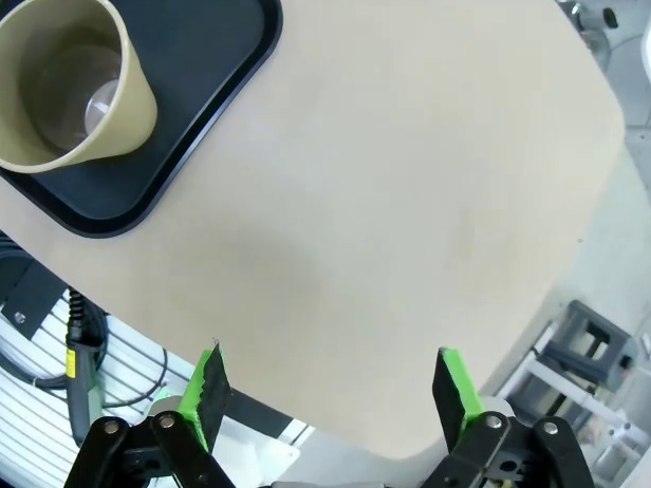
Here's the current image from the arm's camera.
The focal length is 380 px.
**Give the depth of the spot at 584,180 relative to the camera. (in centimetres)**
Approximately 41.9 centimetres.

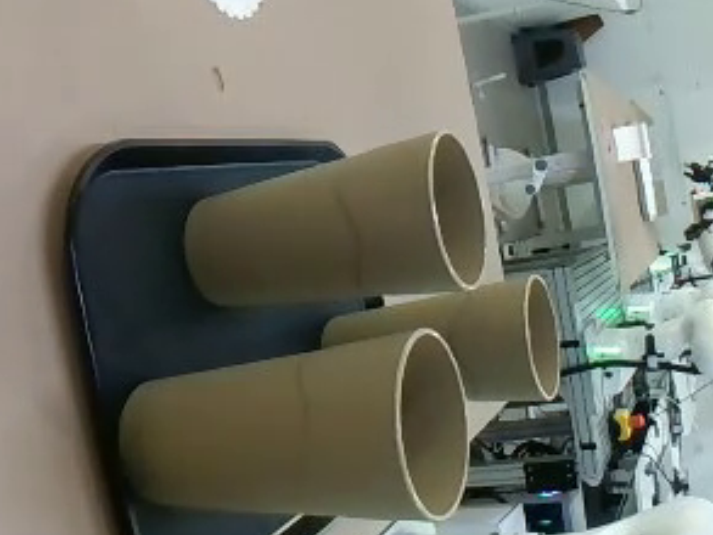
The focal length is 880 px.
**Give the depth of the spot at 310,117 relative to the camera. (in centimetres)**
Approximately 68.7 centimetres.

